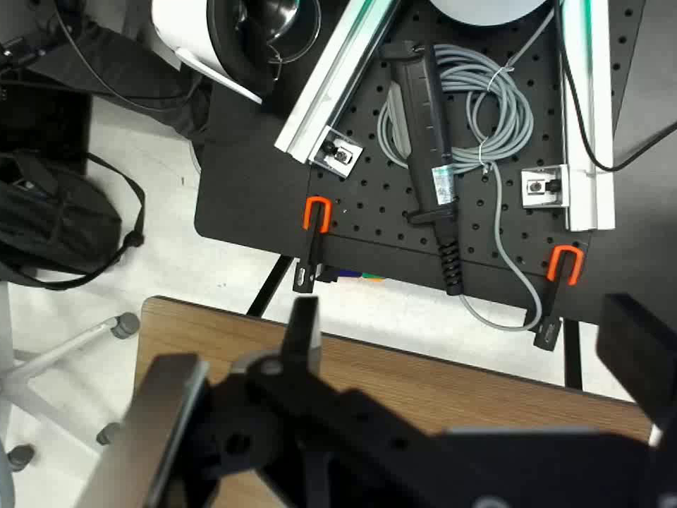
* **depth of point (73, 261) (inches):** 56
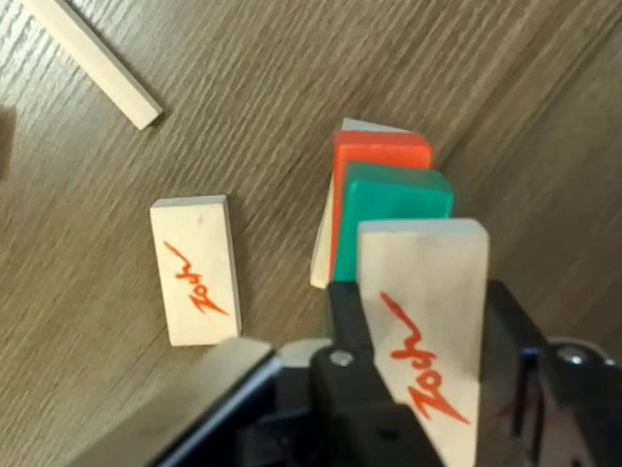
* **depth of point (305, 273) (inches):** 11
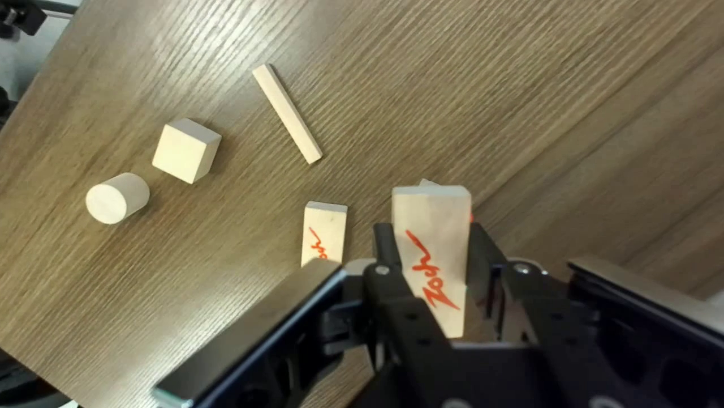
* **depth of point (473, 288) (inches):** 6
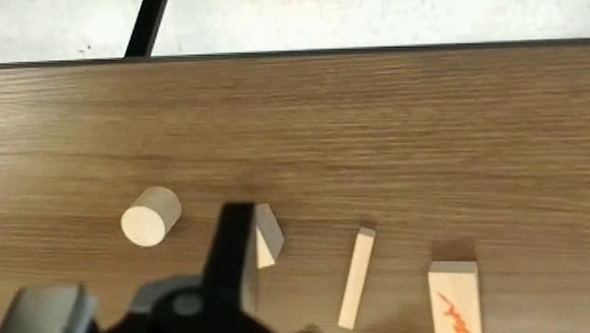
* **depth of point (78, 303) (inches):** 4
